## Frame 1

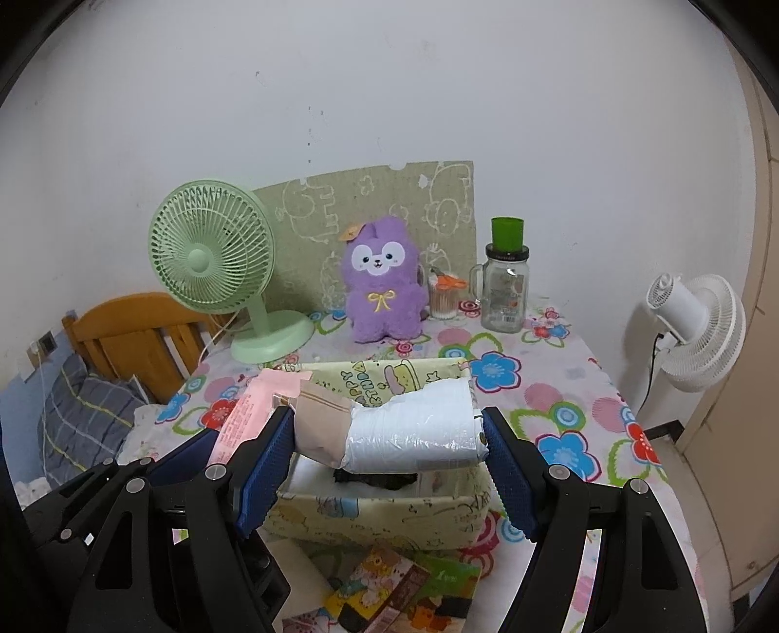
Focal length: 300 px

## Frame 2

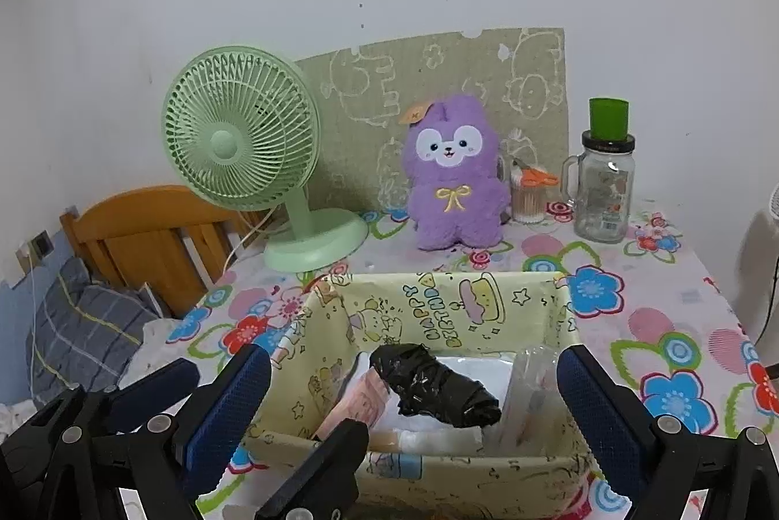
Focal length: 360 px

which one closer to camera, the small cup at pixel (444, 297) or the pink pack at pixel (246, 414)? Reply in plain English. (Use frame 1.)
The pink pack is closer to the camera.
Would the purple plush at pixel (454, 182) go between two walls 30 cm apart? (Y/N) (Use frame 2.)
Y
